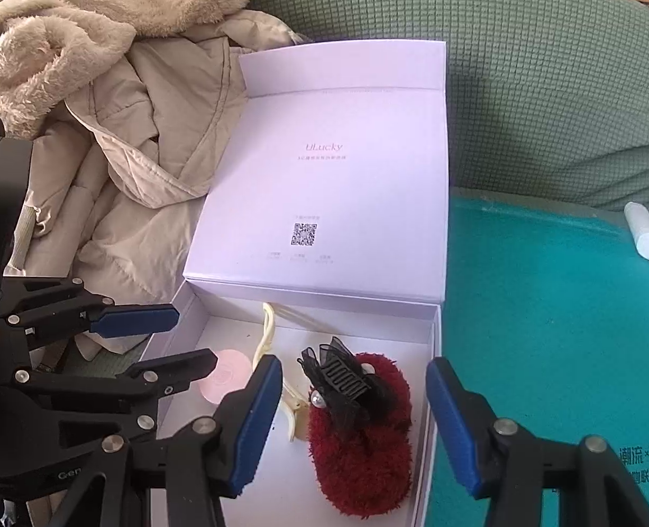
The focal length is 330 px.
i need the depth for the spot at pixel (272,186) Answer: 28.6 centimetres
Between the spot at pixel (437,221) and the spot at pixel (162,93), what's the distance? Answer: 32.1 centimetres
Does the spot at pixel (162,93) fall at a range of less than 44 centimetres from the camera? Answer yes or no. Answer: Yes
